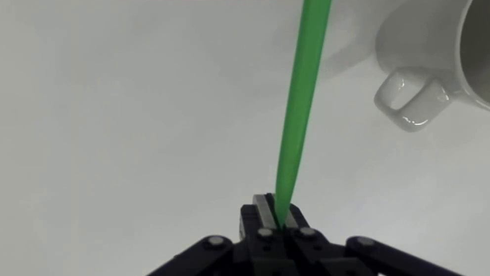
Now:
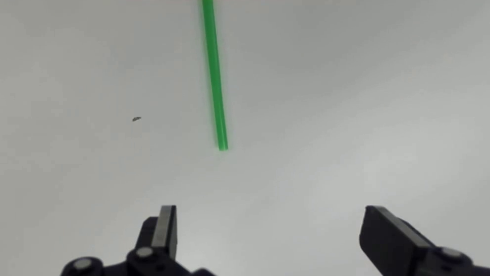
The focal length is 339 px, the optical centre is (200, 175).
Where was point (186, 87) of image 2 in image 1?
[221, 235]
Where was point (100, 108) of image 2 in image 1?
[149, 246]
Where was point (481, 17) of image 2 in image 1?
[455, 202]
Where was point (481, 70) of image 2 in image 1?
[457, 238]
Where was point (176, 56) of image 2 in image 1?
[215, 213]
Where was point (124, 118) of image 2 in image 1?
[167, 254]
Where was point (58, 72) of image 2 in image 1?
[120, 218]
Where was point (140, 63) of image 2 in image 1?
[186, 216]
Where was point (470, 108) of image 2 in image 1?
[450, 264]
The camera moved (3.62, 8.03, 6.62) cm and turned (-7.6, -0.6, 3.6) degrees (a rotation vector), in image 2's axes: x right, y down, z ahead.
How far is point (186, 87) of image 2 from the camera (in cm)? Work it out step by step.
Same point in image 1: (221, 235)
Lens distortion: small
With the camera's turn undone = (221, 235) rotated by (7.6, 0.6, -3.6) degrees = (227, 188)
Shift in y = 188 - 87 = 101 px
Pixels from centre = 188 - 175 = 13 px
Depth = (focal length × move down - pixels from centre × move ahead) / shift = (339 × 8.03 - 13 × 6.62) / 101 = (2722.17 - 86.06) / 101 = 2636.11 / 101 = 26.1 cm
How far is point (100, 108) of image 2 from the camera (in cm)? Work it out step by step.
Same point in image 1: (149, 246)
Lens distortion: small
With the camera's turn undone = (149, 246) rotated by (7.6, 0.6, -3.6) degrees = (157, 203)
Shift in y = 203 - 108 = 95 px
Pixels from centre = 203 - 175 = 28 px
Depth = (focal length × move down - pixels from centre × move ahead) / shift = (339 × 8.03 - 28 × 6.62) / 95 = (2722.17 - 185.36) / 95 = 2536.81 / 95 = 26.7 cm
